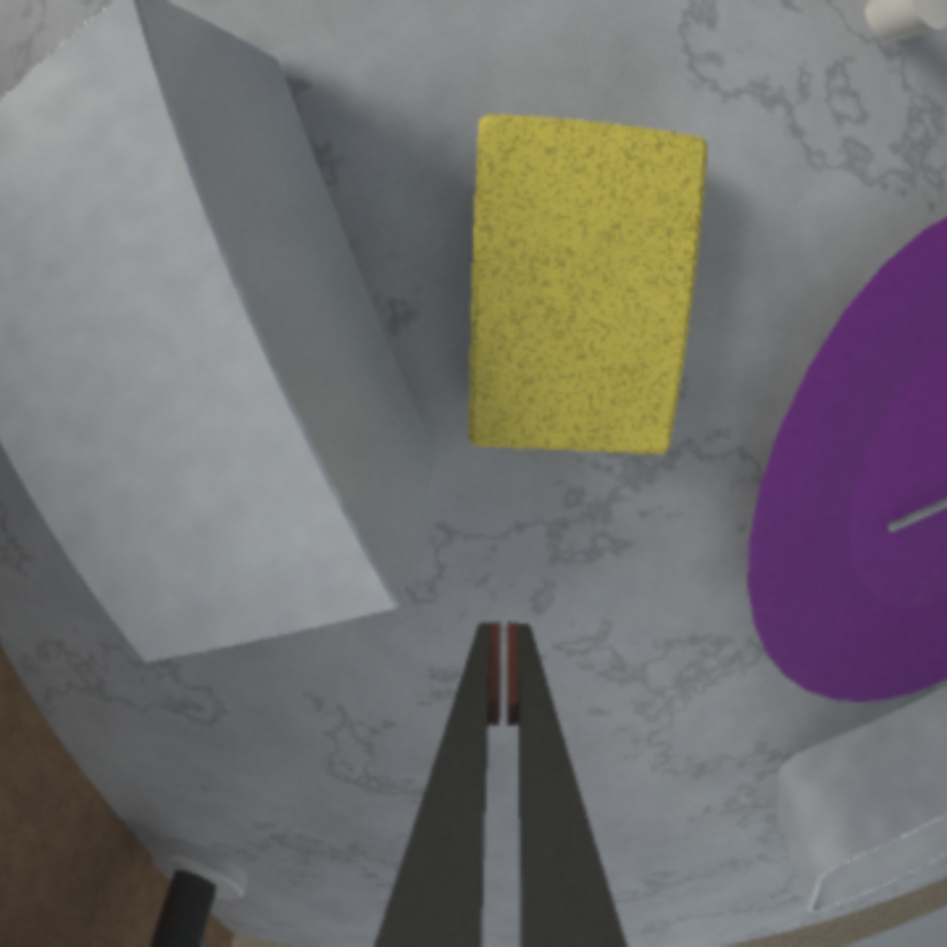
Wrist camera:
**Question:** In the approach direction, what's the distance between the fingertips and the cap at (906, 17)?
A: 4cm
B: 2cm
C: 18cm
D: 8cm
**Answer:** D

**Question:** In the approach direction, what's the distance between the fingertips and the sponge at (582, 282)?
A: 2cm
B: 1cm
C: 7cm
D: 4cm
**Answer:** C

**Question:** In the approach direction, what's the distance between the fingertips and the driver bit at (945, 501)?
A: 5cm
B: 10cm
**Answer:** B

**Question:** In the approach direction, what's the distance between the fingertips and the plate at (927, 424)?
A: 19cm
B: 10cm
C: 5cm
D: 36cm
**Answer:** B

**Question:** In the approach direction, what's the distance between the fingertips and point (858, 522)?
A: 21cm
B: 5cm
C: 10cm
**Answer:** C

